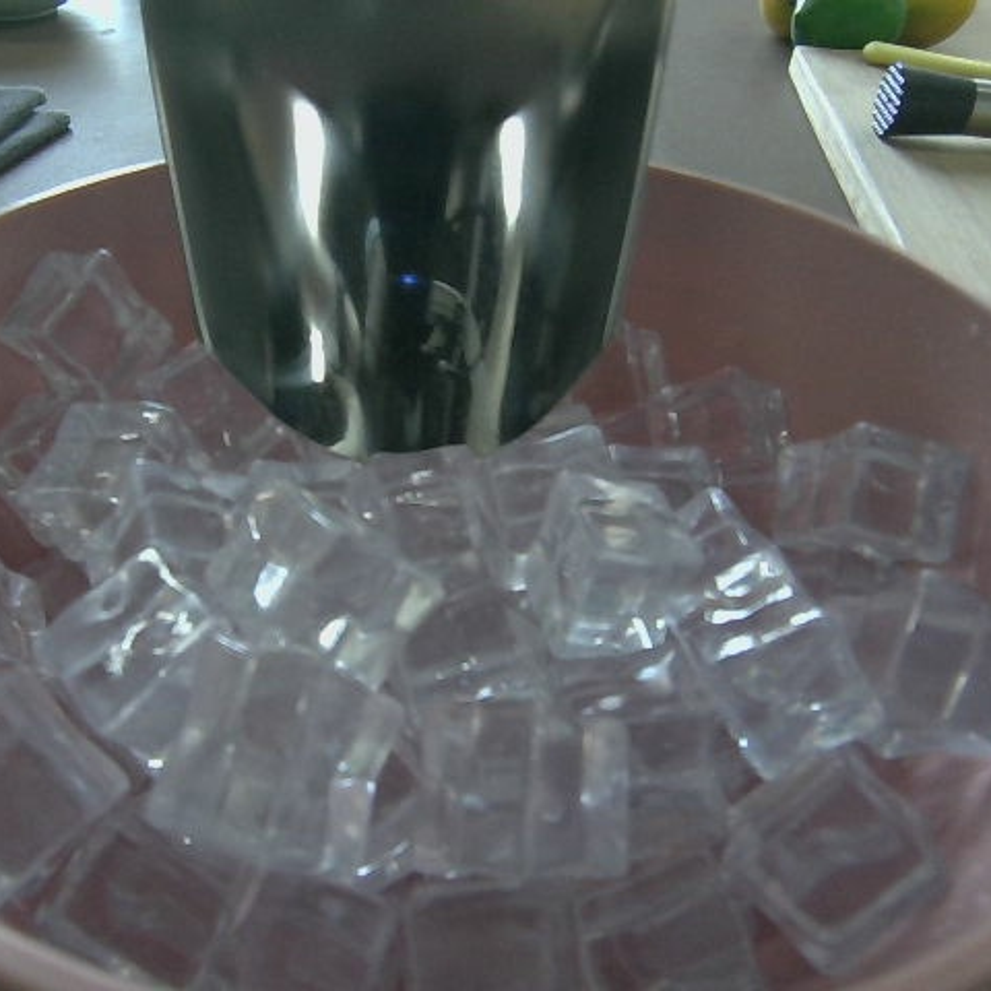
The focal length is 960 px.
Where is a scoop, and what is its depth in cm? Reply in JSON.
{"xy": [409, 176], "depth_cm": 12.5}
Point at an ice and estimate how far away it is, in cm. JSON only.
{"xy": [864, 872], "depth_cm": 10.9}
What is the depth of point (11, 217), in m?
0.192
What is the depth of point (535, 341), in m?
0.147
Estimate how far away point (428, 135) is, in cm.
12.1
